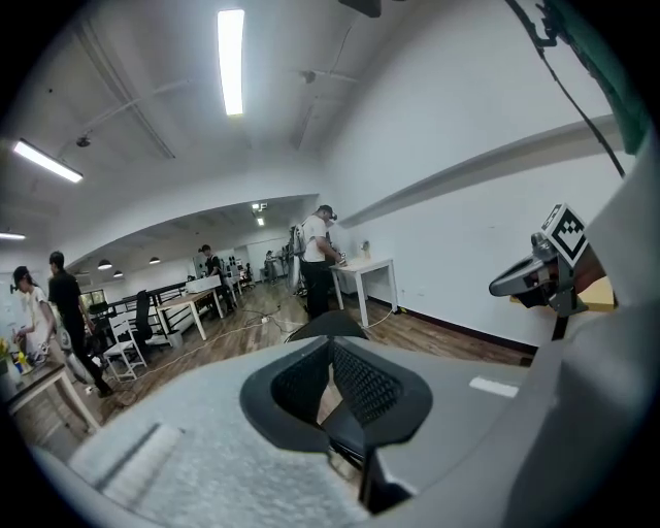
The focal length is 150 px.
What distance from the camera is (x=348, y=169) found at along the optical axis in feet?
7.19

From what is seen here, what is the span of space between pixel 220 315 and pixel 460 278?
14.852ft

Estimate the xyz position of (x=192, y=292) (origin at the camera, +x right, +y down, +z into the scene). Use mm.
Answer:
(-2894, 639, 2663)

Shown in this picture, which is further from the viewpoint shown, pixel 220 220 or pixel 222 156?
pixel 220 220

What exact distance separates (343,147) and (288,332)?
298.1 cm

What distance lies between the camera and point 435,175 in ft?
3.56

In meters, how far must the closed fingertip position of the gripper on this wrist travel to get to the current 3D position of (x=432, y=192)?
1.68

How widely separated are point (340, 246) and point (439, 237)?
1939 mm

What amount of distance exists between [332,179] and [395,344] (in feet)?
9.15

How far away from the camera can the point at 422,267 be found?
1580mm

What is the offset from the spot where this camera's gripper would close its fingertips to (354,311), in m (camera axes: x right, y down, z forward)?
(0.415, 0.748, 2.313)

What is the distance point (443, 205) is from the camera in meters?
1.19

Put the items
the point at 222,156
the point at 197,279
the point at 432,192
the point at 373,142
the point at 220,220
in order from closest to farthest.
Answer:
the point at 432,192 → the point at 373,142 → the point at 222,156 → the point at 197,279 → the point at 220,220

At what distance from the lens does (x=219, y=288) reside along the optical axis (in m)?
3.47

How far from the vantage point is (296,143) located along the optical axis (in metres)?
2.71

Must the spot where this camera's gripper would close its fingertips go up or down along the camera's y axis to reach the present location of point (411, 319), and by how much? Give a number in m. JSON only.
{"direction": "down", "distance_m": 0.669}

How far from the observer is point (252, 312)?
3327 millimetres

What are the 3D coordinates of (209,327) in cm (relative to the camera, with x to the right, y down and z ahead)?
(-256.3, 141.3, 274.8)

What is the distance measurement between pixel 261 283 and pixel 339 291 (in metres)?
4.32

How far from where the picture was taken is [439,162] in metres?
0.99

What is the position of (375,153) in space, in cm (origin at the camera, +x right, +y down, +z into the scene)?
(57.4, -131.5, 159.5)

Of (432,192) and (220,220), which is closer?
(432,192)

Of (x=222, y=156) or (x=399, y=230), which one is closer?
(x=399, y=230)

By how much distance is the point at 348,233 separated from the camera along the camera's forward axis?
2960mm

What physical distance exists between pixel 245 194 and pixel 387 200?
2.40 metres

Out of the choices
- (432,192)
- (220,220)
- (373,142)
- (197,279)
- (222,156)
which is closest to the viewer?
(432,192)

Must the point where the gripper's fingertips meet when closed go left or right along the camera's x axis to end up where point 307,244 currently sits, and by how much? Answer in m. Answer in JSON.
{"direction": "left", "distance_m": 0.272}
